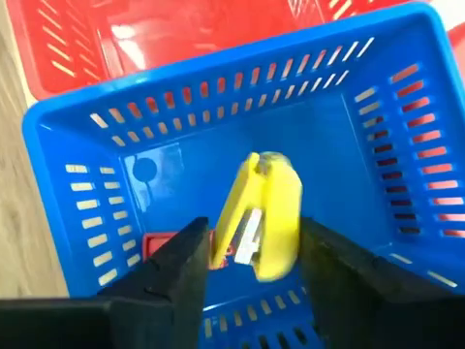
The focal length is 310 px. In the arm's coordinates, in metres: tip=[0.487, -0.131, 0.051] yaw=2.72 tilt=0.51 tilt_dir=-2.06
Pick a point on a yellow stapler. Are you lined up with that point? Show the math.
Yellow stapler: pixel (262, 208)
Where the gripper would land: (258, 227)
Offset right in the image ≈ 0.000 m
Offset up in the image ≈ 0.007 m
Image right, in the arm's axes = (cos(yaw), sin(yaw)) = (cos(2.72), sin(2.72)) = (-0.912, 0.409)
Image up, in the arm's axes = (-sin(yaw), cos(yaw)) = (-0.409, -0.912)
Move = offset right × image right + offset up × image up = 0.000 × (-0.912, 0.409) + 0.007 × (-0.409, -0.912) = (-0.003, -0.006) m
Goal = tip + move = (0.487, -0.131) + (-0.003, -0.006) = (0.484, -0.137) m
Length of the move = √((-0.003)² + (-0.006)²) = 0.007 m
Lined up (within 0.02 m)? 0.007 < 0.02, so yes
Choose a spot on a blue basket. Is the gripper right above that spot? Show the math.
Blue basket: pixel (415, 155)
Where the gripper would land: (258, 227)
Offset right in the image ≈ 0.072 m
Offset up in the image ≈ 0.031 m
Image right, in the arm's axes = (cos(yaw), sin(yaw)) = (cos(2.72), sin(2.72)) = (-0.912, 0.409)
Image up, in the arm's axes = (-sin(yaw), cos(yaw)) = (-0.409, -0.912)
Move = offset right × image right + offset up × image up = 0.072 × (-0.912, 0.409) + 0.031 × (-0.409, -0.912) = (-0.078, 0.001) m
Goal = tip + move = (0.487, -0.131) + (-0.078, 0.001) = (0.409, -0.130) m
Length of the move = √((-0.078)² + 0.001²) = 0.078 m
Lined up (within 0.02 m)? 0.078 ≥ 0.02, so no
